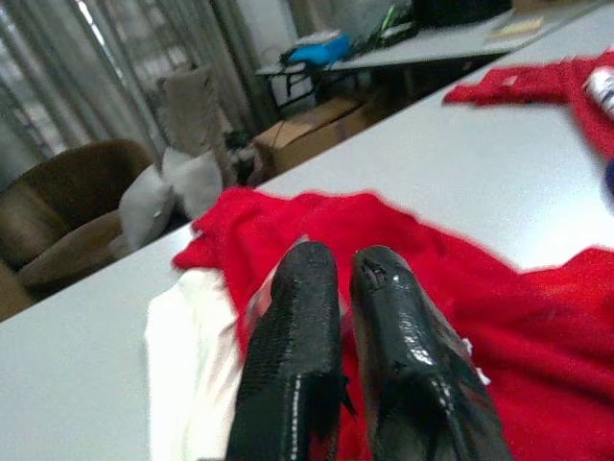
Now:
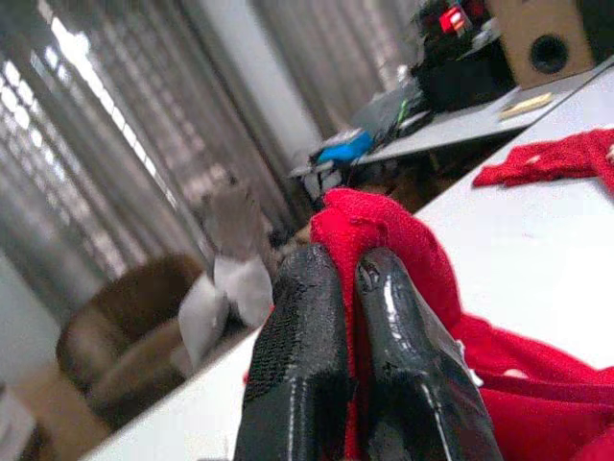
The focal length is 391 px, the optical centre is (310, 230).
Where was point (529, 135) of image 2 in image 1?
[510, 59]
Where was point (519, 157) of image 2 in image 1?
[496, 77]
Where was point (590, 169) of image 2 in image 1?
[563, 96]
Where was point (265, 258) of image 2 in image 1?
[218, 156]
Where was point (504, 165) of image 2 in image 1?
[478, 85]
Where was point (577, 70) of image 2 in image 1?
out of view
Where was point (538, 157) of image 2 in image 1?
[515, 79]
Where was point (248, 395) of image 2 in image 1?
on the gripper
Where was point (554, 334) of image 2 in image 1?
[493, 246]
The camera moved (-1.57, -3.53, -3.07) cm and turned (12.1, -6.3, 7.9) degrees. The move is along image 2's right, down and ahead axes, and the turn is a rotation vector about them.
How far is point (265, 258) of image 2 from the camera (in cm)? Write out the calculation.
Match in image 1: (218, 156)
Lens distortion: small
Corrected for the turn = (218, 156) rotated by (-12.1, 6.3, -7.9) degrees = (260, 250)
Parallax in y = 250 - 258 = -8 px, too small to triangulate
Estimated depth ≈ 138.1 cm
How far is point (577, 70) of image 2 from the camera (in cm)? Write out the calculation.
Match in image 1: out of view, so can't triangulate
Estimated depth ≈ 106.0 cm
